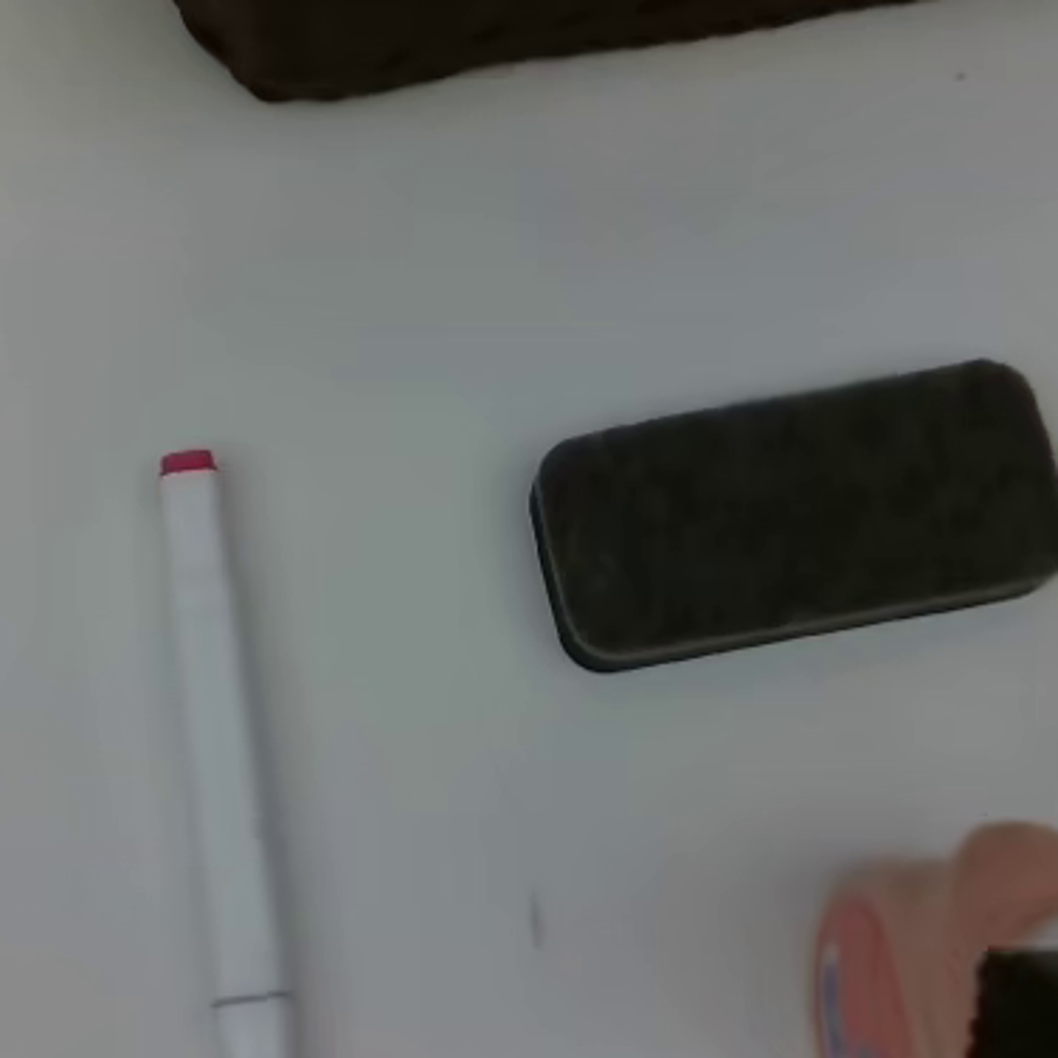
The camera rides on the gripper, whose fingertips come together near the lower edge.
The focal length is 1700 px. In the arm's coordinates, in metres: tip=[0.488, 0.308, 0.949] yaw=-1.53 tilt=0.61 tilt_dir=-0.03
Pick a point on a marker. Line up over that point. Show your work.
Marker: pixel (223, 817)
Spot straight below the gripper: (328, 980)
Gap right in the image ≈ -0.022 m
Gap up in the image ≈ 0.033 m
Image right, in the arm's axes = (cos(yaw), sin(yaw)) = (cos(-1.53), sin(-1.53)) = (0.041, -0.999)
Image up, in the arm's axes = (-sin(yaw), cos(yaw)) = (0.999, 0.041)
Move = gap right × image right + gap up × image up = -0.022 × (0.041, -0.999) + 0.033 × (0.999, 0.041) = (0.032, 0.023) m
Goal = tip + move = (0.488, 0.308) + (0.032, 0.023) = (0.520, 0.331) m
Length of the move = √(0.032² + 0.023²) = 0.039 m
Lined up to begin with (within 0.02 m)? 0.039 ≥ 0.02, so no
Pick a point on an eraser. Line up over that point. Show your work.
Eraser: pixel (806, 513)
Spot straight below the gripper: (328, 980)
Gap right in the image ≈ 0.100 m
Gap up in the image ≈ 0.096 m
Image right, in the arm's axes = (cos(yaw), sin(yaw)) = (cos(-1.53), sin(-1.53)) = (0.041, -0.999)
Image up, in the arm's axes = (-sin(yaw), cos(yaw)) = (0.999, 0.041)
Move = gap right × image right + gap up × image up = 0.100 × (0.041, -0.999) + 0.096 × (0.999, 0.041) = (0.100, -0.096) m
Goal = tip + move = (0.488, 0.308) + (0.100, -0.096) = (0.588, 0.212) m
Length of the move = √(0.100² + (-0.096)²) = 0.139 m
Lined up to begin with (within 0.02 m)? 0.139 ≥ 0.02, so no
